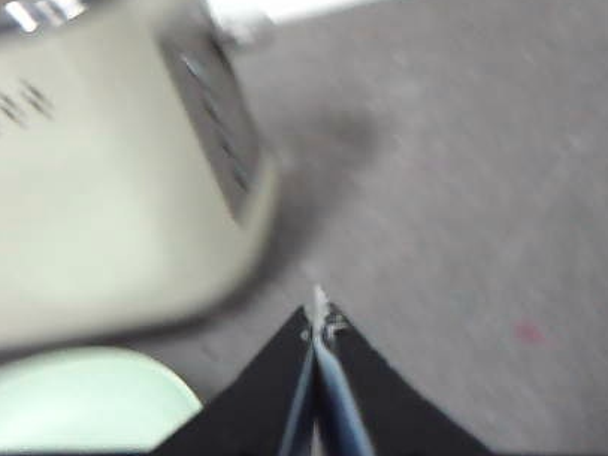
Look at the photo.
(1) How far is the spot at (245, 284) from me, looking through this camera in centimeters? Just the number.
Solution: 39.0
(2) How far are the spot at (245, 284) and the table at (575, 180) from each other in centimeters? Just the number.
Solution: 19.6
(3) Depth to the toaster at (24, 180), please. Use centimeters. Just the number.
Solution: 31.2
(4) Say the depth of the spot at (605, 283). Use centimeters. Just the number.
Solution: 30.8
